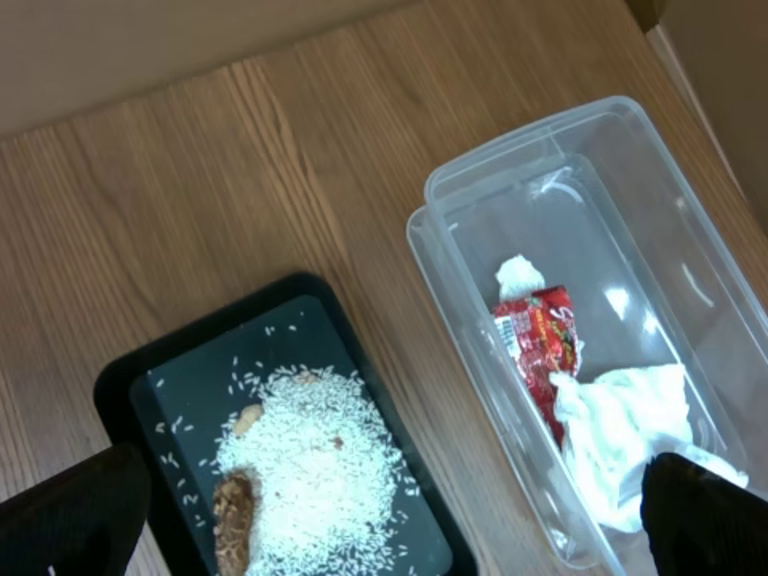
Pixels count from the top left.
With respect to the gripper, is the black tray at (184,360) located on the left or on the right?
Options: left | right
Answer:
left
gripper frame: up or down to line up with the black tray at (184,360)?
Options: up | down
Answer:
down
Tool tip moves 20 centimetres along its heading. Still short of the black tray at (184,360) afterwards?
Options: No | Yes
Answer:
Yes
